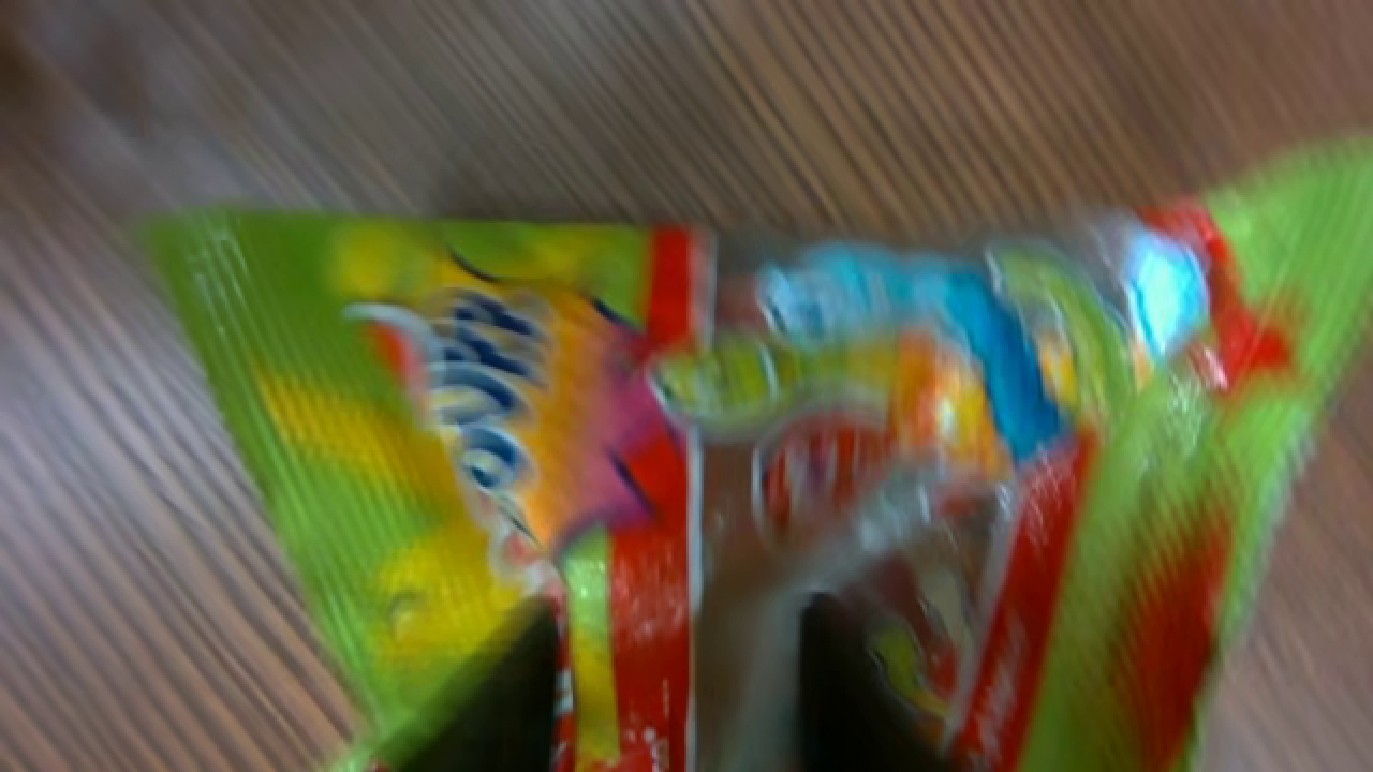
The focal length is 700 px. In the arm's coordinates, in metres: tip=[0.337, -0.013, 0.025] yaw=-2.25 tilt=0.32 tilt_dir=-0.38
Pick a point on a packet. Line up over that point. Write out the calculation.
Packet: at (1002, 417)
Where the gripper would land: (699, 548)
Error right in the image ≈ 0.051 m
Error up in the image ≈ 0.026 m
Image right, in the arm's axes = (cos(yaw), sin(yaw)) = (cos(-2.25), sin(-2.25)) = (-0.628, -0.778)
Image up, in the arm's axes = (-sin(yaw), cos(yaw)) = (0.778, -0.628)
Move = error right × image right + error up × image up = 0.051 × (-0.628, -0.778) + 0.026 × (0.778, -0.628) = (-0.012, -0.056) m
Target = tip + move = (0.337, -0.013) + (-0.012, -0.056) = (0.325, -0.069) m
Distance to move = √((-0.012)² + (-0.056)²) = 0.057 m
Lined up before the move (within 0.02 m)? 0.057 ≥ 0.02, so no
